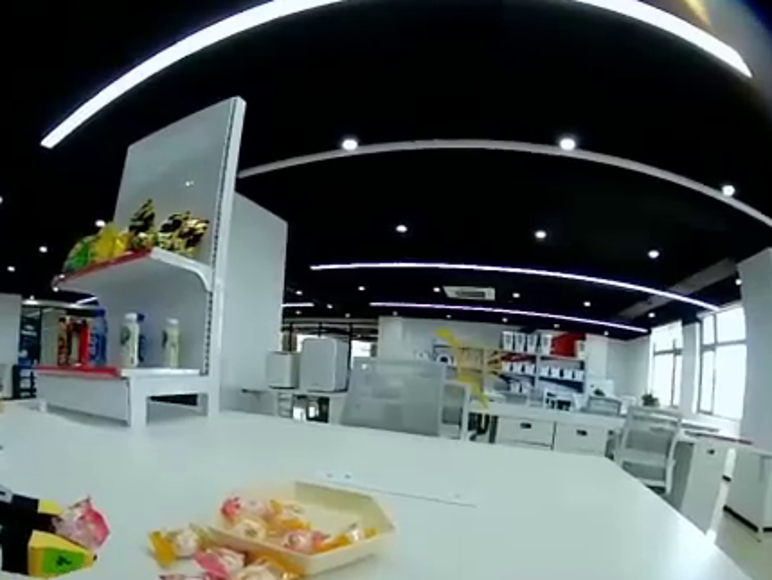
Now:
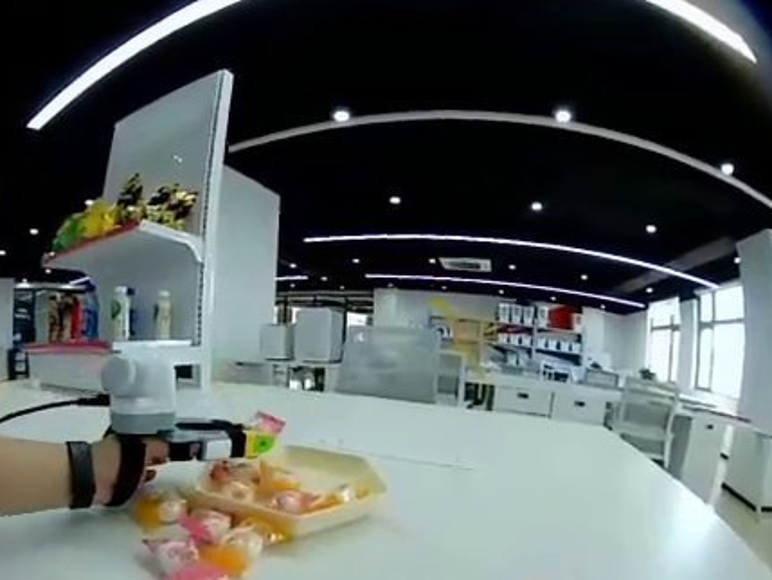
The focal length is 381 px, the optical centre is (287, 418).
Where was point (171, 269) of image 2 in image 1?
[181, 297]
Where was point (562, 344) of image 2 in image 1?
[565, 372]
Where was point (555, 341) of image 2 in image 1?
[558, 368]
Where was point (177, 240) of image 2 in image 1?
[187, 268]
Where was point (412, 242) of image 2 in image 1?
[418, 270]
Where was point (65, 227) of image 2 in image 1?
[76, 250]
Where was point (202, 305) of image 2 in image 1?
[210, 334]
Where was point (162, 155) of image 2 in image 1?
[174, 181]
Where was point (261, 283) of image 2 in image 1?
[268, 310]
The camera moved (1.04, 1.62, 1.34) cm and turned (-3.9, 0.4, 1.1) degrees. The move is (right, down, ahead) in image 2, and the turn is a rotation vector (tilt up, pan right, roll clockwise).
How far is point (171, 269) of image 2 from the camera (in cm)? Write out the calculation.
Same point in image 1: (181, 297)
Lens distortion: too large to triangulate
Depth ≈ 124.2 cm
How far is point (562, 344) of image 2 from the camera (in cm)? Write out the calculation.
Same point in image 1: (565, 372)
Lens distortion: too large to triangulate
Depth ≈ 471.6 cm
